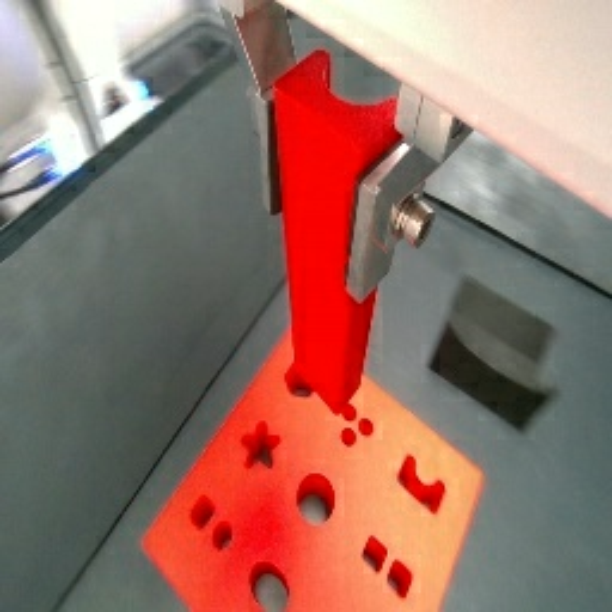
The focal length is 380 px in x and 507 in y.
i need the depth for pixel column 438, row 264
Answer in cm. 55.0 cm
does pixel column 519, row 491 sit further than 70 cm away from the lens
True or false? False
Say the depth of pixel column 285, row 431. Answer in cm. 37.7 cm
